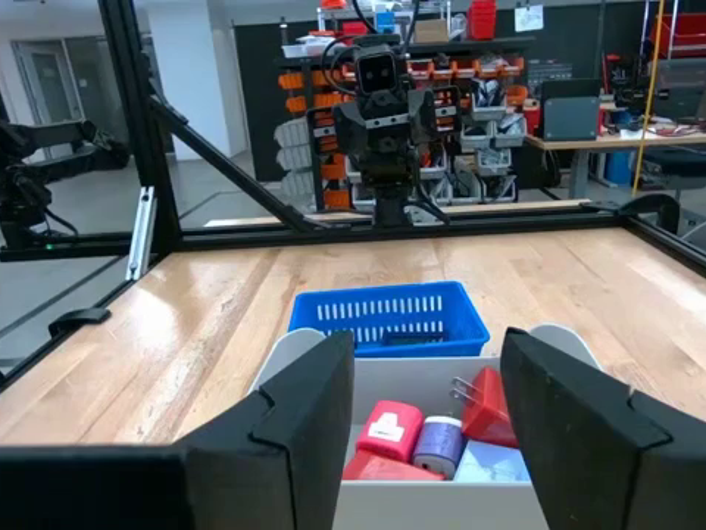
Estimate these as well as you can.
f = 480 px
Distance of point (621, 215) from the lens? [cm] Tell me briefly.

Roughly 70.1 cm from the viewpoint.

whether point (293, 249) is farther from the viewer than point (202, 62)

no

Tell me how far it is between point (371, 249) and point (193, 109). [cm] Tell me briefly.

470.0 cm or so.

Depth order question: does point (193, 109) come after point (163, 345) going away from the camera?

yes

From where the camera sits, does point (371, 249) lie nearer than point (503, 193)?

yes

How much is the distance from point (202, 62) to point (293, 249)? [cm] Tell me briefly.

Estimated: 462.3 cm.

